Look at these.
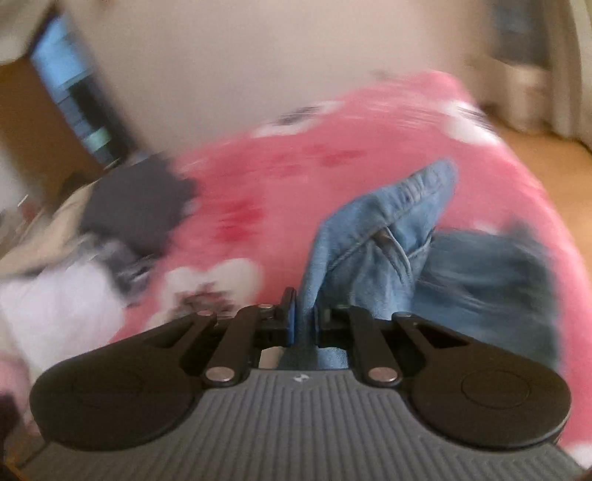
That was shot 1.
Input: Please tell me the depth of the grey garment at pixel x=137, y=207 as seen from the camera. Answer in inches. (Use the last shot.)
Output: 17.9 in.
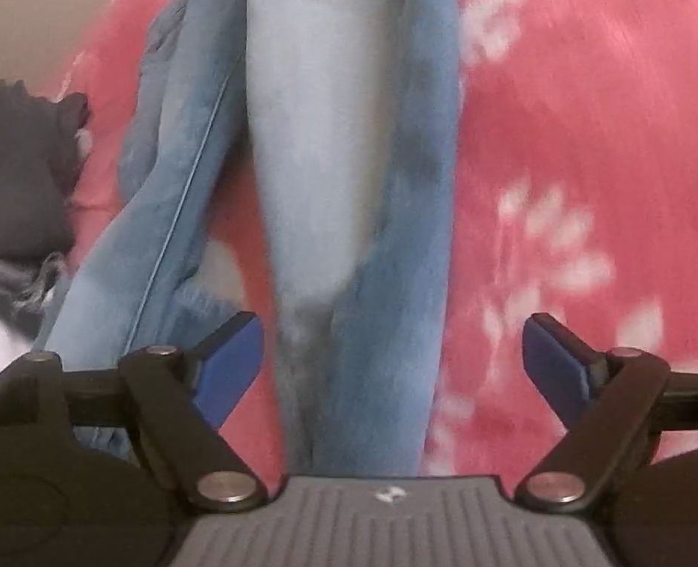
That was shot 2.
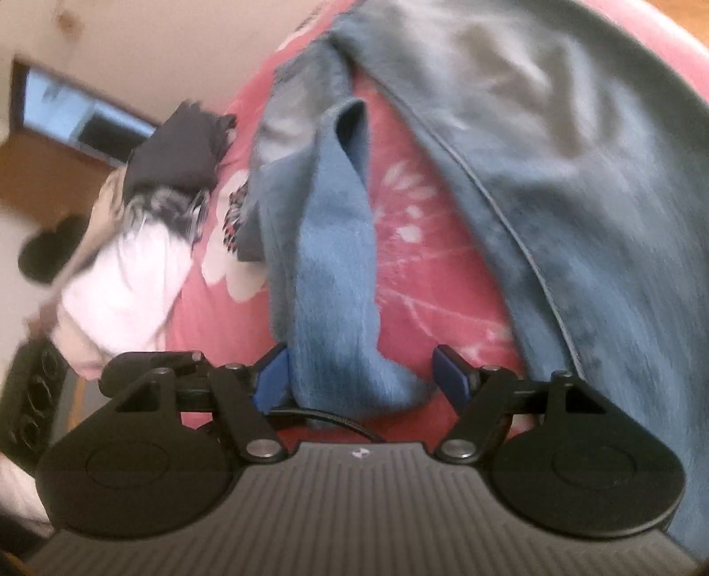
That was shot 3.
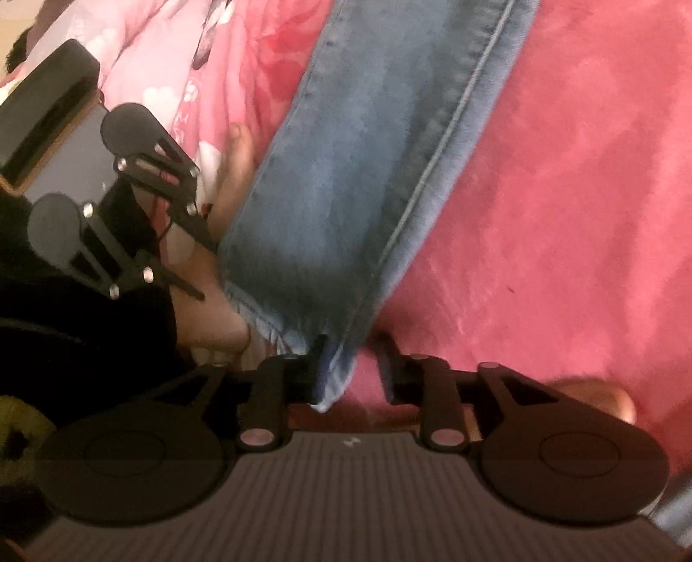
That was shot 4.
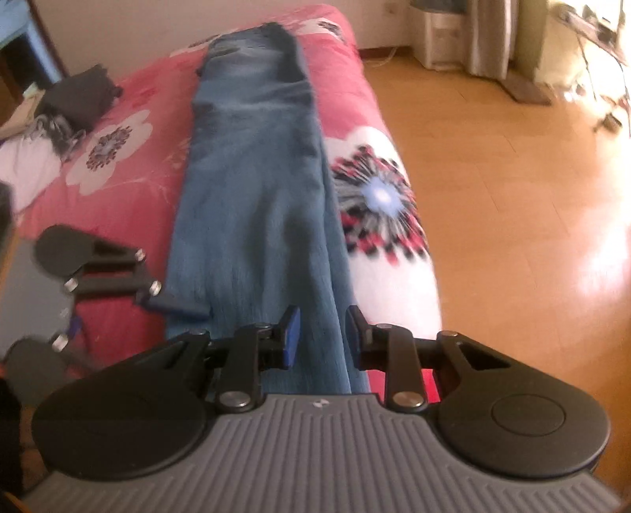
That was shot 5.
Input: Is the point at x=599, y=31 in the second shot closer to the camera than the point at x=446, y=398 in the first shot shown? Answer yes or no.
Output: No.
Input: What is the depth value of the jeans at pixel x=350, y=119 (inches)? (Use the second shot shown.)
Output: 10.5 in.
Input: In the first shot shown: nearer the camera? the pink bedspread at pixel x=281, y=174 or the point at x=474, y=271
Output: The point at x=474, y=271.
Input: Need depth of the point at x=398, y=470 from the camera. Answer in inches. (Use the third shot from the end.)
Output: 2.1 in.
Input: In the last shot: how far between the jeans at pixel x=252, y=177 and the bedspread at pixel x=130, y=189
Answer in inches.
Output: 8.2 in.
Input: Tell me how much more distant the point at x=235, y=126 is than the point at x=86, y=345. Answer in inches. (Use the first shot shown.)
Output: 48.8 in.
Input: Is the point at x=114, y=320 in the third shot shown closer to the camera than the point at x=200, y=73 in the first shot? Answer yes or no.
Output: Yes.
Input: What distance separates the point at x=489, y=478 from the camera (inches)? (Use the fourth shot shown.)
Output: 1.8 in.
